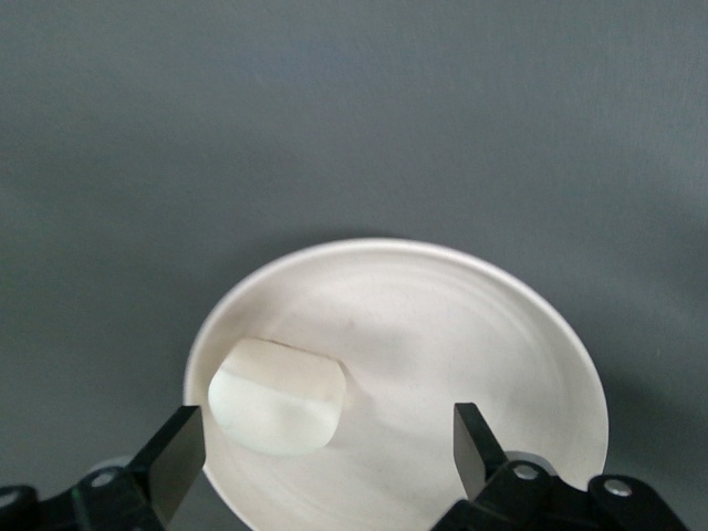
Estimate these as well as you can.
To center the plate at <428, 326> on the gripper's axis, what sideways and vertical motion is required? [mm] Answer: right 44 mm, up 32 mm
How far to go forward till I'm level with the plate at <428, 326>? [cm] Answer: approx. 4.1 cm
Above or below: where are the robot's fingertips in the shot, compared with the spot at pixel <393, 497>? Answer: above
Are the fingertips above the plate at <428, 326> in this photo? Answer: no
